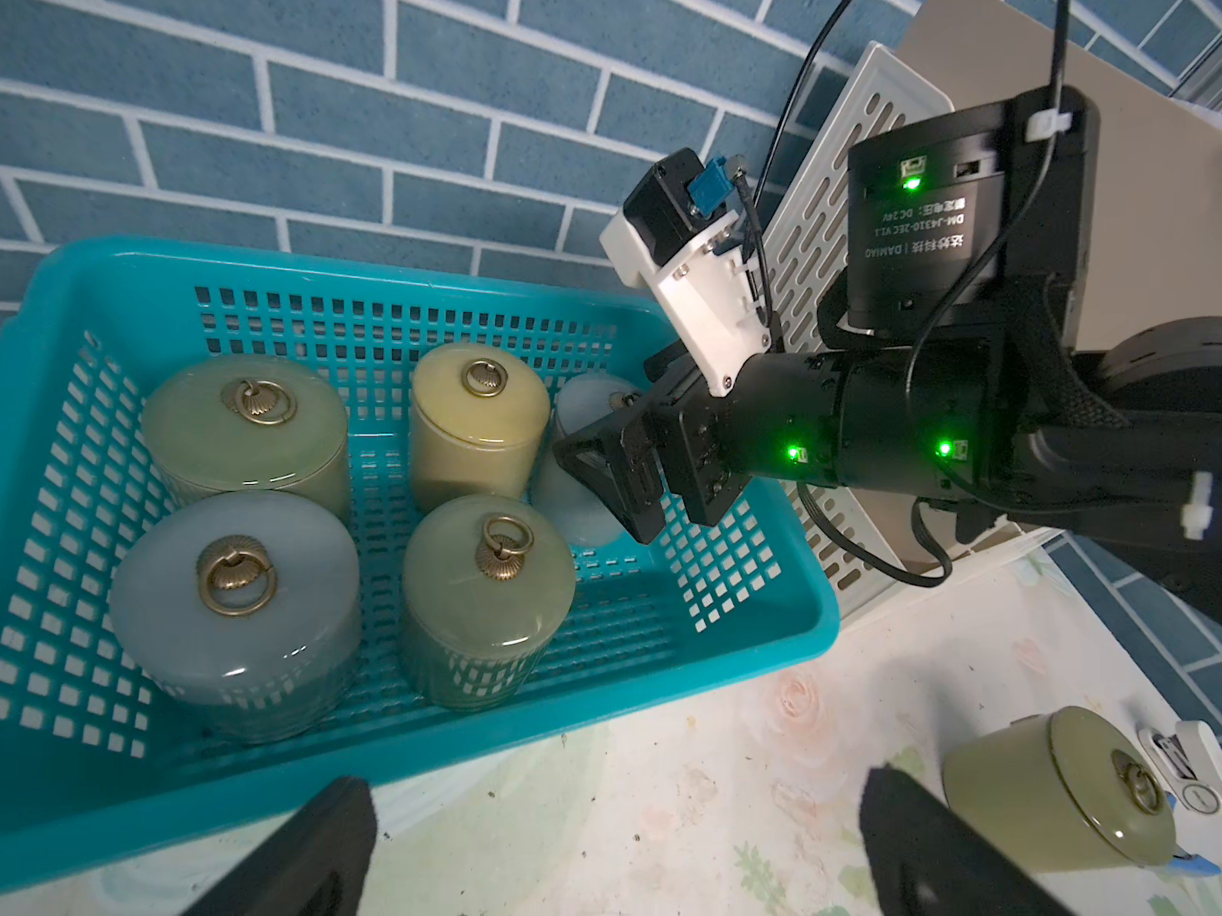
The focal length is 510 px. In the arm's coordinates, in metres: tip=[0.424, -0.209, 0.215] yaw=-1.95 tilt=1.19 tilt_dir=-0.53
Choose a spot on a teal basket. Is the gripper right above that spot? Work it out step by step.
Teal basket: at (57, 770)
Spot straight below the gripper: (462, 884)
Offset right in the picture ≈ -0.147 m
Offset up in the picture ≈ 0.020 m
Picture right, in the arm's axes = (cos(yaw), sin(yaw)) = (cos(-1.95), sin(-1.95)) = (-0.370, -0.929)
Picture up, in the arm's axes = (-sin(yaw), cos(yaw)) = (0.929, -0.370)
Move = offset right * picture right + offset up * picture up = -0.147 * (-0.370, -0.929) + 0.020 * (0.929, -0.370) = (0.073, 0.129) m
New position = tip + move = (0.424, -0.209) + (0.073, 0.129) = (0.497, -0.080) m
Length of the move = sqrt(0.073^2 + 0.129^2) = 0.148 m
Lined up (within 0.02 m)? 0.148 >= 0.02, so no
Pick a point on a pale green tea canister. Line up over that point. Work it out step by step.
Pale green tea canister: at (246, 418)
Spot straight below the gripper: (462, 884)
Offset right in the picture ≈ -0.136 m
Offset up in the picture ≈ 0.148 m
Picture right, in the arm's axes = (cos(yaw), sin(yaw)) = (cos(-1.95), sin(-1.95)) = (-0.370, -0.929)
Picture up, in the arm's axes = (-sin(yaw), cos(yaw)) = (0.929, -0.370)
Move = offset right * picture right + offset up * picture up = -0.136 * (-0.370, -0.929) + 0.148 * (0.929, -0.370) = (0.188, 0.072) m
New position = tip + move = (0.424, -0.209) + (0.188, 0.072) = (0.612, -0.137) m
Length of the move = sqrt(0.188^2 + 0.072^2) = 0.201 m
Lined up already (within 0.02 m)? 0.201 >= 0.02, so no
